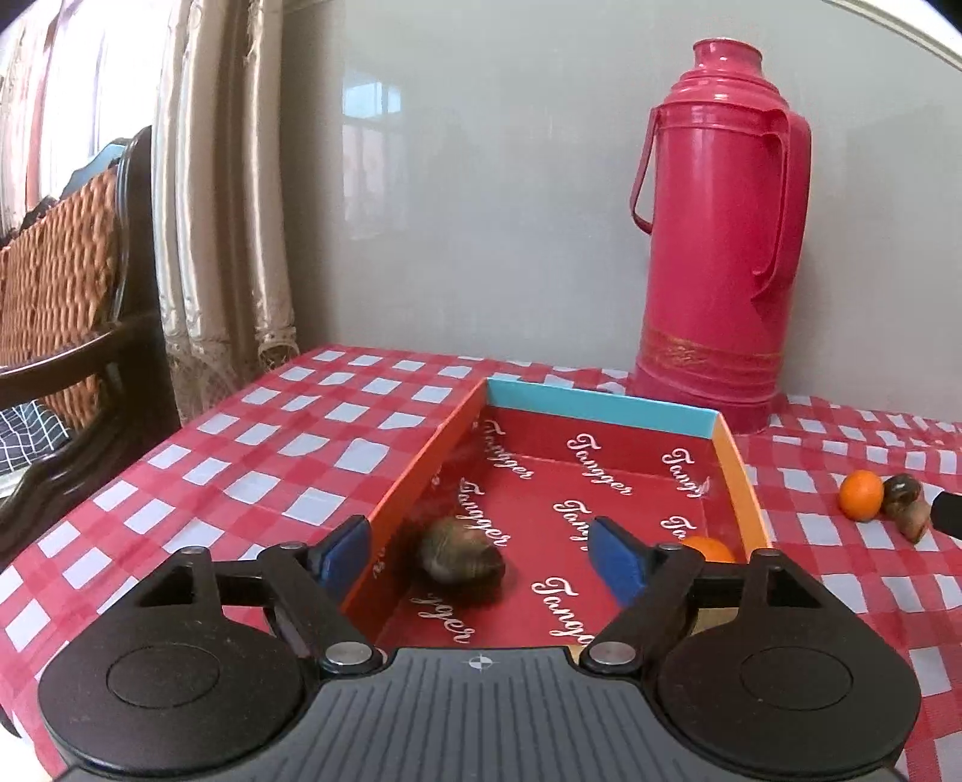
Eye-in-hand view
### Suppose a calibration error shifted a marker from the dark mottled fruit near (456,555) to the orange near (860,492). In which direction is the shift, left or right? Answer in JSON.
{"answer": "right"}

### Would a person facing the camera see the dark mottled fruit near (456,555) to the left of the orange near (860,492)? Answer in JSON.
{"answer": "no"}

